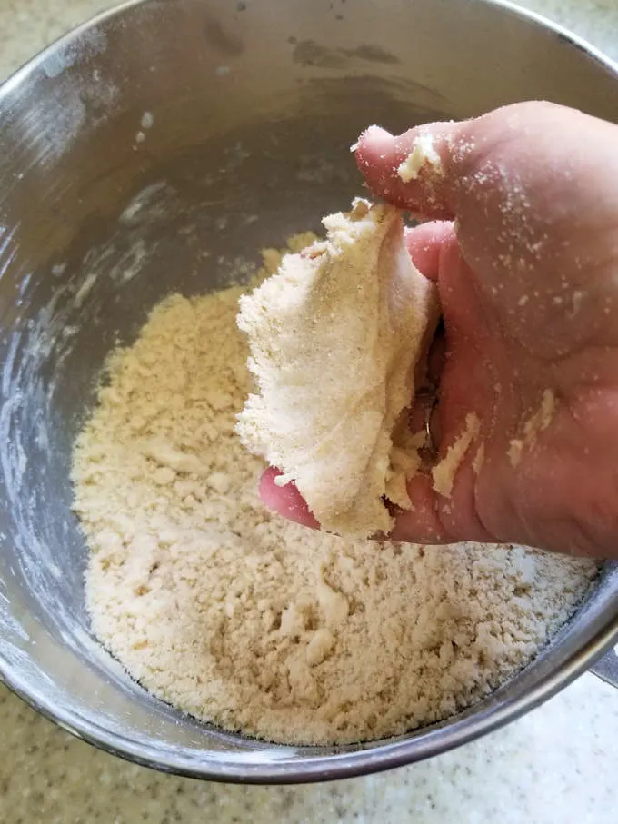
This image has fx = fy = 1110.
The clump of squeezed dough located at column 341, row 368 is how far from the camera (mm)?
304 mm

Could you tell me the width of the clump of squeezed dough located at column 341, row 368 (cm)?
4.5 cm

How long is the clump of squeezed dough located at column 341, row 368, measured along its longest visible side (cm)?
9.0 cm

